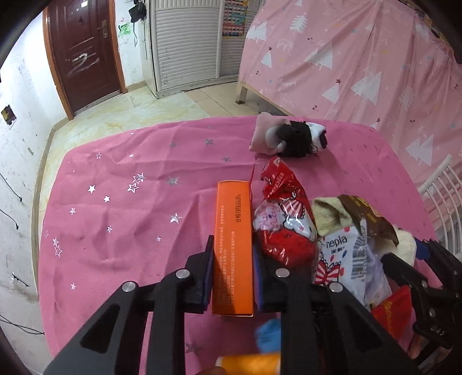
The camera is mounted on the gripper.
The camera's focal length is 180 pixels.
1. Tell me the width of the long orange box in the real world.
Maybe 0.022 metres.
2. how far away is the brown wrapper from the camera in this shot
Maybe 0.105 metres.
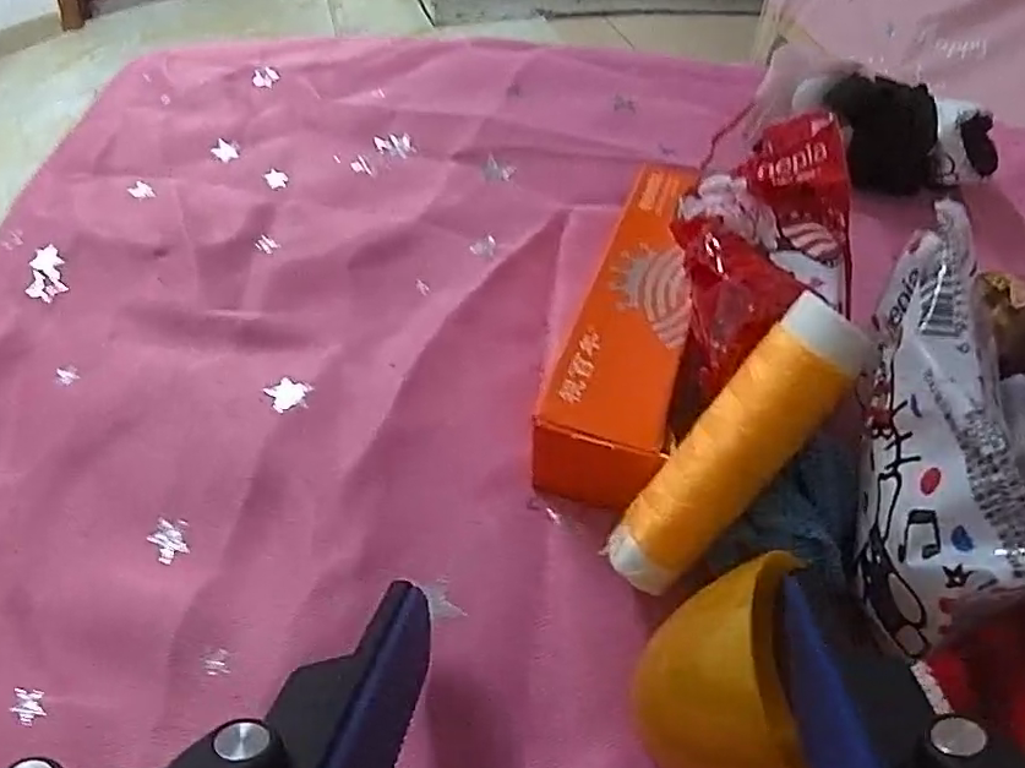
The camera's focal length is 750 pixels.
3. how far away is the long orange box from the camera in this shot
Maybe 0.144 metres.
